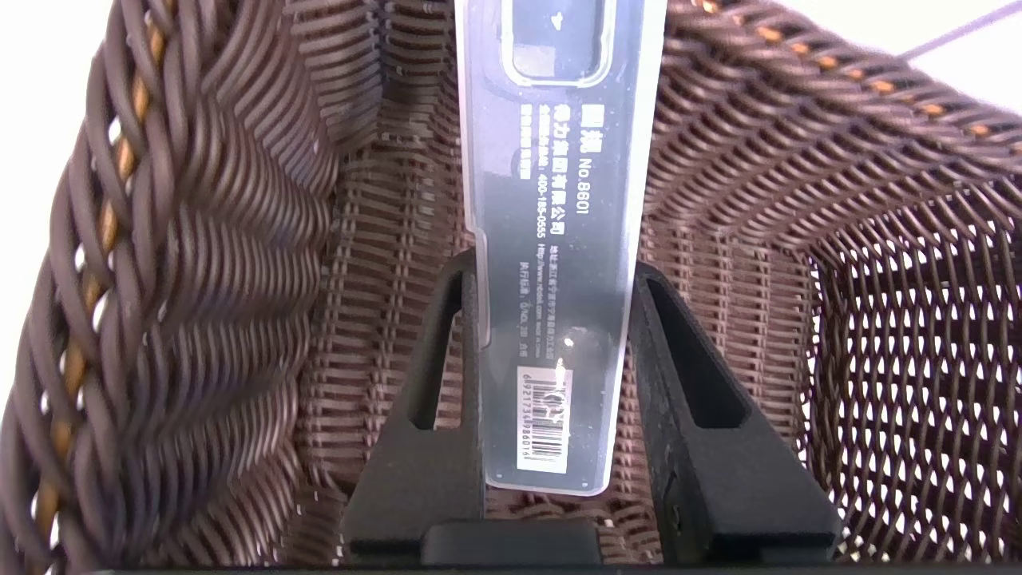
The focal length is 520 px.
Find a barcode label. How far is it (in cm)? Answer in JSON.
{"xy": [544, 384], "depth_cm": 16.8}
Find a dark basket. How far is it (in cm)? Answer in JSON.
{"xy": [257, 230], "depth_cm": 13.2}
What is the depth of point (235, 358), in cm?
13.3
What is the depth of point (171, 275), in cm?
9.6
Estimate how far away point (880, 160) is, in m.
0.17
